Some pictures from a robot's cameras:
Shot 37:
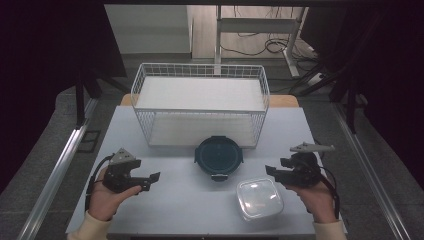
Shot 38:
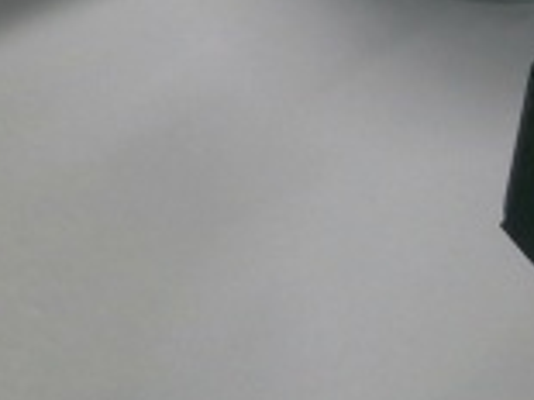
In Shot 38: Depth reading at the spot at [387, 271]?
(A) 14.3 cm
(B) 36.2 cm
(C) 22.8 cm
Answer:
C
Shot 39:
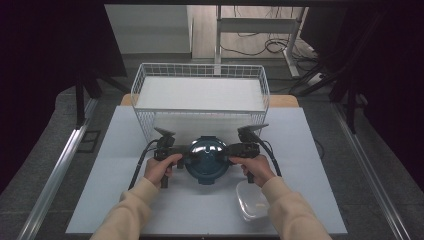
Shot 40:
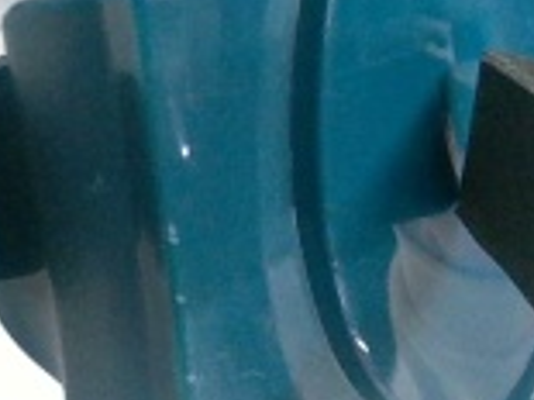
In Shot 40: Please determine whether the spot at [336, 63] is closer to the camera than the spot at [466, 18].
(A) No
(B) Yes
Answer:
B
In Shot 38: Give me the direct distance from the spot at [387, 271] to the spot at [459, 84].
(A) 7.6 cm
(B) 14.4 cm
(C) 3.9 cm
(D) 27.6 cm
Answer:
A
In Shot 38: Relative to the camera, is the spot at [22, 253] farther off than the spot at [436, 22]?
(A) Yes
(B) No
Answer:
B
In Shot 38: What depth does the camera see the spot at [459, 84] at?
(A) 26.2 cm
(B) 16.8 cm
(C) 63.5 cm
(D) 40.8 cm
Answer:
A
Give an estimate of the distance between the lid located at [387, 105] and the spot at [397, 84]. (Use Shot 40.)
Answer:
0.3 cm
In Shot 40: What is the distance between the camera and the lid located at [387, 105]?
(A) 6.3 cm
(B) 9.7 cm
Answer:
B
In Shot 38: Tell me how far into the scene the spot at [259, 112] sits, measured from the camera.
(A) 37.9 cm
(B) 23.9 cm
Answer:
B
